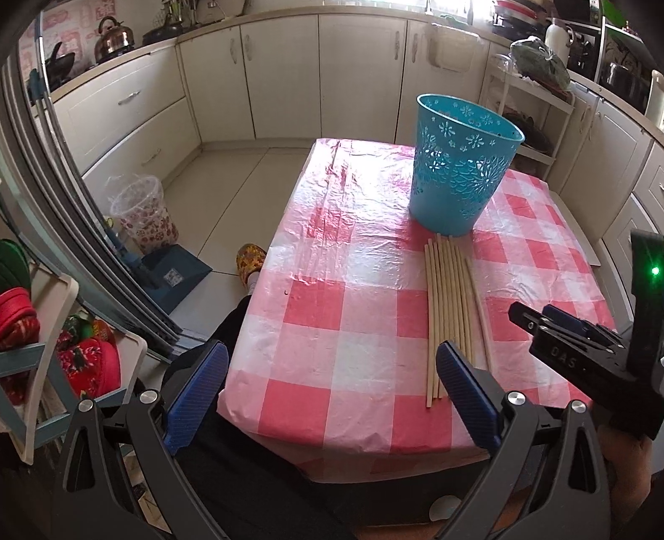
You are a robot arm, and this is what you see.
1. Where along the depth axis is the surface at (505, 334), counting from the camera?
23.1 cm
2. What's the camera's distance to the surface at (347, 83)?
94.4 cm
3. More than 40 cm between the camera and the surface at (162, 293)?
yes
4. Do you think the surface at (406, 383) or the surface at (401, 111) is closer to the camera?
the surface at (406, 383)
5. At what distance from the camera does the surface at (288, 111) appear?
109.9 cm
